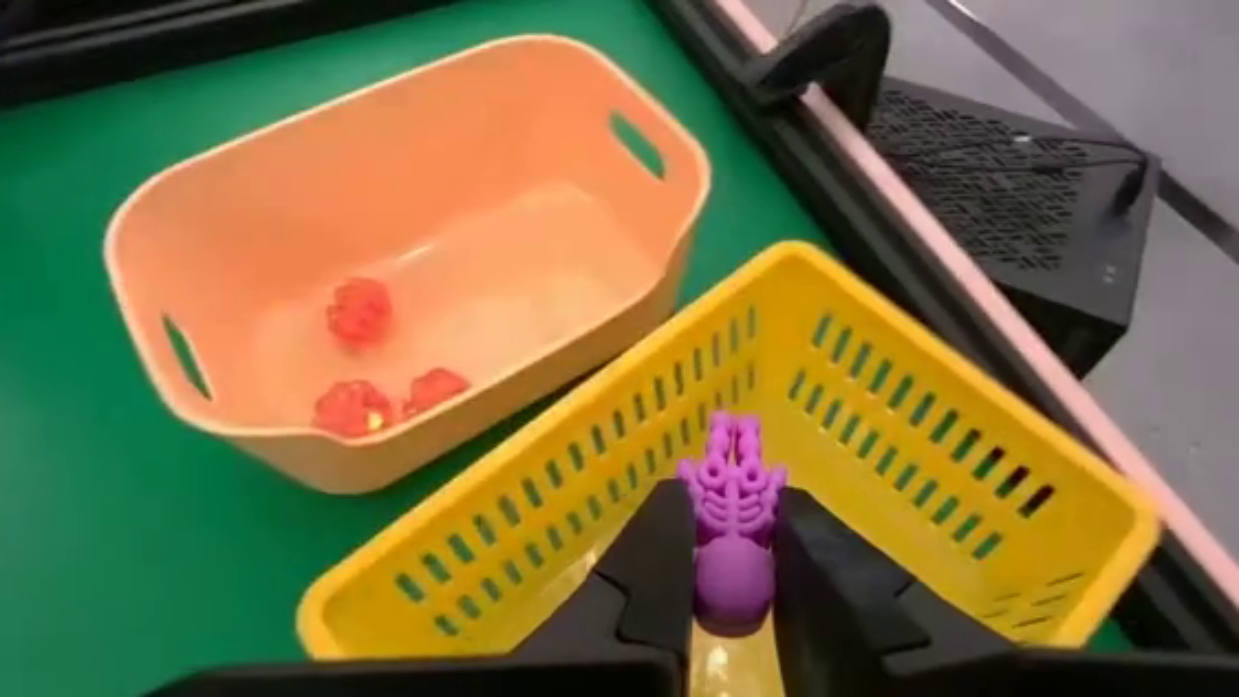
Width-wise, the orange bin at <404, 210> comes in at 15.5 cm.
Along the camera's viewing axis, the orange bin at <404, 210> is 25.4 cm out.
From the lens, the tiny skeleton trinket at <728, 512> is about 10.0 cm away.
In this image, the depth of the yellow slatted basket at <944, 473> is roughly 19.7 cm.
